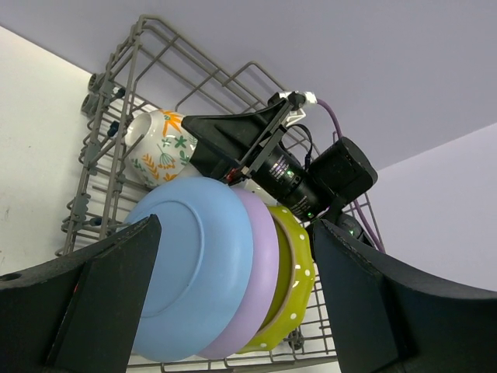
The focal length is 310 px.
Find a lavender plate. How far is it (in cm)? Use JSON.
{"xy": [244, 325], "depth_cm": 27.1}
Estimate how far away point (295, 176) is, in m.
0.384
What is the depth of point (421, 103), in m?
0.654
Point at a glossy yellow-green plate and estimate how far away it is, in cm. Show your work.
Position in the image: (296, 275)
Opposite edges: (269, 349), (295, 221)
Apparent span = sqrt((295 - 269)^2 + (349 - 221)^2) = 131 px
Real span ≈ 14.6 cm
Depth = focal length * real span / apparent span = 310 * 14.6 / 131 = 34.5 cm
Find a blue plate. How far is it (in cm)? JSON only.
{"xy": [203, 268], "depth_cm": 27.0}
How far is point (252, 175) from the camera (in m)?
0.352
